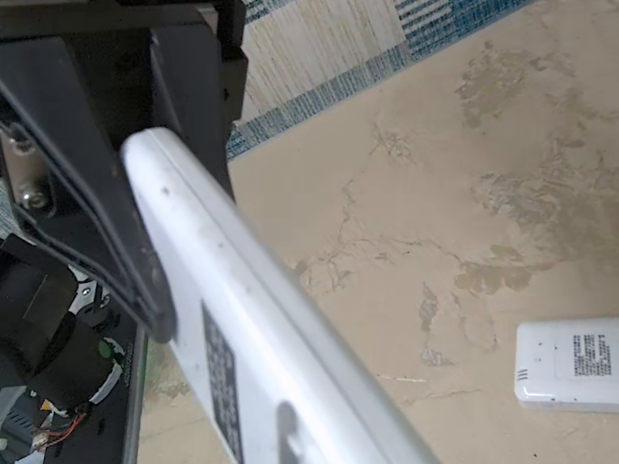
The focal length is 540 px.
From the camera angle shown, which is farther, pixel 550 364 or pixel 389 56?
pixel 389 56

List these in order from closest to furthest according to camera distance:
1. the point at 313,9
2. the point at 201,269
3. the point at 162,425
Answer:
the point at 201,269
the point at 162,425
the point at 313,9

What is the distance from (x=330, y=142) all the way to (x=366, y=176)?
0.283 ft

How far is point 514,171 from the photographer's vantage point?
459 millimetres

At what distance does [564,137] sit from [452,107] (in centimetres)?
13.0

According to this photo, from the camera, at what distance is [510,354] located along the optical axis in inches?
14.18

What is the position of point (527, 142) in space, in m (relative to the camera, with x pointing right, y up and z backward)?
(0.200, 0.076, -0.471)

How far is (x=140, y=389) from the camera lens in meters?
0.514

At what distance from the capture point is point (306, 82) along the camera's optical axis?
73.2cm

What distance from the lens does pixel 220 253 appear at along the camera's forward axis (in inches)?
4.38

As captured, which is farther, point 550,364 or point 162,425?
point 162,425

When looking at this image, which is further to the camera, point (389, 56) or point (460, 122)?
point (389, 56)

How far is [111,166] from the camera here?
14.9cm

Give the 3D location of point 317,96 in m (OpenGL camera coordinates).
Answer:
(0.016, 0.174, -0.744)

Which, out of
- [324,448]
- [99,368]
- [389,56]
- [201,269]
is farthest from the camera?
[389,56]

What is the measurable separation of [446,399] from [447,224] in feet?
0.488

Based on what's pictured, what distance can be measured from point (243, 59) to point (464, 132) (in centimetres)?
36.4

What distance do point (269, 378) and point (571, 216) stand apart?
0.375 metres

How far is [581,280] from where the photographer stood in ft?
1.199

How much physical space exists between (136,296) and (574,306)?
1.012 ft

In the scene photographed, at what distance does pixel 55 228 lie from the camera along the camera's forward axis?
0.593 ft

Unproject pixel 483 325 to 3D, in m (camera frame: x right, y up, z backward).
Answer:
(0.127, -0.062, -0.383)

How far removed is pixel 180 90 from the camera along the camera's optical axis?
6.57 inches
